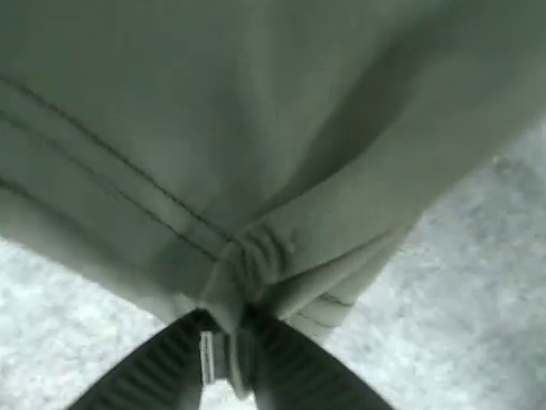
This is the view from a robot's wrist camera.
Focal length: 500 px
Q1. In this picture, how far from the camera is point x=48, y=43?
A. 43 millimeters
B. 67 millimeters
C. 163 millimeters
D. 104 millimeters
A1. D

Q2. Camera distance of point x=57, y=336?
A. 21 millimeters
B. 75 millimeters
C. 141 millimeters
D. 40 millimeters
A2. C

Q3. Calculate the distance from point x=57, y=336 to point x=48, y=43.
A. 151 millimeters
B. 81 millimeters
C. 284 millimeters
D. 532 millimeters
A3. B

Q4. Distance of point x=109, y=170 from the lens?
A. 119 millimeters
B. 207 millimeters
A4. A

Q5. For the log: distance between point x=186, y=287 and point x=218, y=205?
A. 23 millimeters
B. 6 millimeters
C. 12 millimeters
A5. A

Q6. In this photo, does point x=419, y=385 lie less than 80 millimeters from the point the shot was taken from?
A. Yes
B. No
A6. B

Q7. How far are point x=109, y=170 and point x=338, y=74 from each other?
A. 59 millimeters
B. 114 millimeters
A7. A

